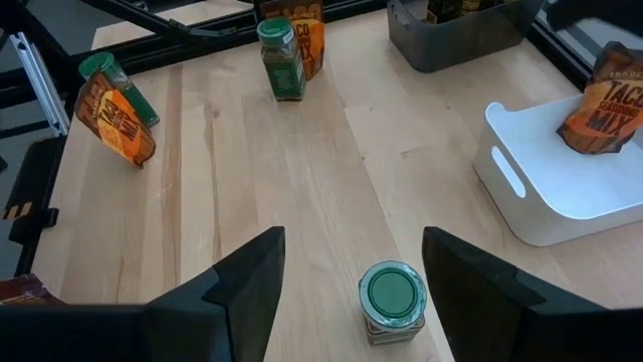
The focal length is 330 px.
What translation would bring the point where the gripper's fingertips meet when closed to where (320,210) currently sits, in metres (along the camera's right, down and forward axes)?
(-0.013, 0.015, 0.268)

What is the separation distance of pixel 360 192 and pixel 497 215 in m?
0.150

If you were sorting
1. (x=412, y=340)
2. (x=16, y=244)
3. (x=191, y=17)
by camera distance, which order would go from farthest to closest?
(x=191, y=17) > (x=16, y=244) > (x=412, y=340)

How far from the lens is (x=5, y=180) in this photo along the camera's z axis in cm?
47.5

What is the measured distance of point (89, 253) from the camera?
385 millimetres

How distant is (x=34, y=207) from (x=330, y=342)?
427 millimetres

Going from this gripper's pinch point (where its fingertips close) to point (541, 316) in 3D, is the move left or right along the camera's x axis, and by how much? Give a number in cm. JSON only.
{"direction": "right", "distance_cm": 2.7}

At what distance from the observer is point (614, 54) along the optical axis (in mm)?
297

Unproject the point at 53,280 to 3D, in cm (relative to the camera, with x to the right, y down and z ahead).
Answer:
(-31.1, 11.3, 37.2)

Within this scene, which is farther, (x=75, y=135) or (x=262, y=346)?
(x=75, y=135)

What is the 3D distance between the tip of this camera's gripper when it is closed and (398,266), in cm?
13.0

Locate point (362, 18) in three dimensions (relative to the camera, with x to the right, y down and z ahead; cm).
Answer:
(6.8, -28.6, 56.8)

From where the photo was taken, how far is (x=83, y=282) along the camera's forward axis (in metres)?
0.366

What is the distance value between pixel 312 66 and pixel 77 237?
38.5cm

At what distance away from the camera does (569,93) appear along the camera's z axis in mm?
421

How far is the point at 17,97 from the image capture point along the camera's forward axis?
554mm

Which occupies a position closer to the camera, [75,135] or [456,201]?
[456,201]

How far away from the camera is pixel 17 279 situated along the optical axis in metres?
0.249

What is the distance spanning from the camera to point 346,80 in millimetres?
488

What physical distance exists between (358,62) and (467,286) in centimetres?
47.7

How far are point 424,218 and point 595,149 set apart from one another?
0.678 ft

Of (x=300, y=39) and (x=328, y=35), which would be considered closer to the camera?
(x=300, y=39)

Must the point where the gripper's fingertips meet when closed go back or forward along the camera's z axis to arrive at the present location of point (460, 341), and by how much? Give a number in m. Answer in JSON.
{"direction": "back", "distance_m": 0.027}

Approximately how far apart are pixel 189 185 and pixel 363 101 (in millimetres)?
262

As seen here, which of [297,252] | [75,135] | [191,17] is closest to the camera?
[297,252]

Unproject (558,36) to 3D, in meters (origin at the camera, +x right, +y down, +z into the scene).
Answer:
(0.329, -0.203, 0.451)

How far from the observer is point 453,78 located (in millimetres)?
462
